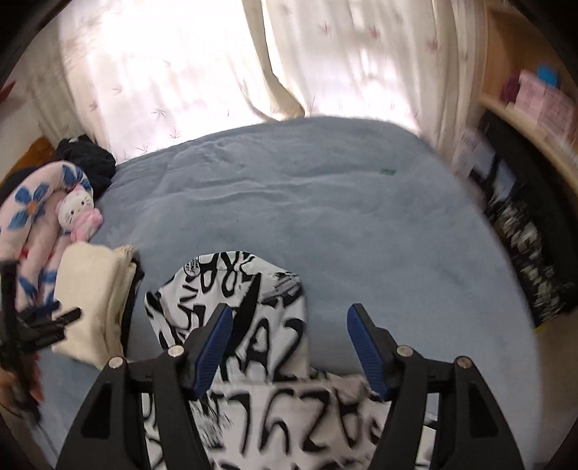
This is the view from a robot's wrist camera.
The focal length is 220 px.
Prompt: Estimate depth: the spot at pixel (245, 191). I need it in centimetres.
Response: approximately 56.5 centimetres

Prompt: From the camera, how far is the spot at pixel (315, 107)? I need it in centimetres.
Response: approximately 81.2 centimetres

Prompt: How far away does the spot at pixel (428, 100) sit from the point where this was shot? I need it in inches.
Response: approximately 25.3 inches

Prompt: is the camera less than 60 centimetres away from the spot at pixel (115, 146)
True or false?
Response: false

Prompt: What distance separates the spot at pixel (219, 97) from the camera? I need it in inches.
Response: approximately 29.6 inches

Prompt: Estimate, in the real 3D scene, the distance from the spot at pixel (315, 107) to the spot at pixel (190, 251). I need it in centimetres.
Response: approximately 78.2 centimetres

